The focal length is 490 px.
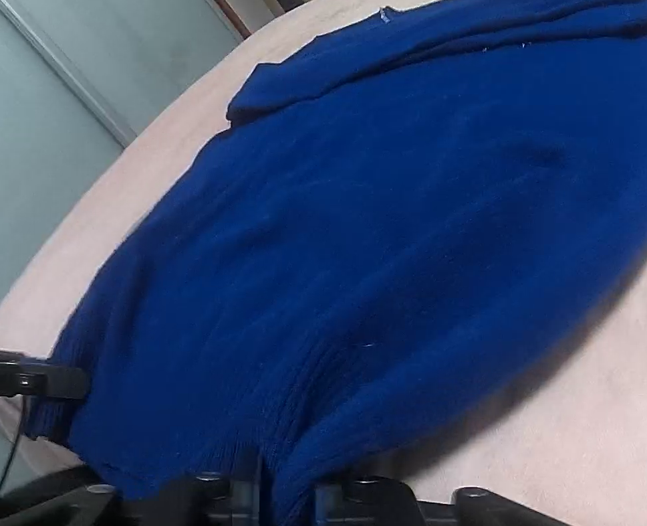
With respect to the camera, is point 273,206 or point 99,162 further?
point 99,162

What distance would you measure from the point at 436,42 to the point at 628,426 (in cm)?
33.0

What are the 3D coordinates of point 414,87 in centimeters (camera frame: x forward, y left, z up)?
(33.3, -6.4, 12.4)

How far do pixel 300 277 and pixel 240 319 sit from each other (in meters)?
0.032

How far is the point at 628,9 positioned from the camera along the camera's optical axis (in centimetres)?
27.0

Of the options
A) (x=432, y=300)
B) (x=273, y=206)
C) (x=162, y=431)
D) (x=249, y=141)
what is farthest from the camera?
(x=249, y=141)

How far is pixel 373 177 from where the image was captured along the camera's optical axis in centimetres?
23.8

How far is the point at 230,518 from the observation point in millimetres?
80

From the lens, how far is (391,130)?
284mm

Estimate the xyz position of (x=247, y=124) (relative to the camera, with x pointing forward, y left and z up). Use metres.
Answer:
(0.461, 0.070, 0.134)

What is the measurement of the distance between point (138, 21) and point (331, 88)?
124.1 cm

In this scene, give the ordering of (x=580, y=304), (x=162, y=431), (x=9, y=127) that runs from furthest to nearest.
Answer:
(x=9, y=127)
(x=162, y=431)
(x=580, y=304)

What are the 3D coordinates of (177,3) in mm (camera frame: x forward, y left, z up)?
(1500, 471, 908)

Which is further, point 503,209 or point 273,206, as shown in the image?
point 273,206

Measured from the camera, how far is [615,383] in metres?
0.124

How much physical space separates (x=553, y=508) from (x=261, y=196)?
24.5 cm

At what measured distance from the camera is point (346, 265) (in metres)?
0.200

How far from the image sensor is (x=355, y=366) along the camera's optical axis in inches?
6.04

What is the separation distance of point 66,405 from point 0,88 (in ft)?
3.428

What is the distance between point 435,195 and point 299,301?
0.232ft

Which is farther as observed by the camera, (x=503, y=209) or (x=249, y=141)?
(x=249, y=141)

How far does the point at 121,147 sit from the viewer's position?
122.6 cm

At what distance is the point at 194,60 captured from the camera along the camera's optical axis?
1518mm
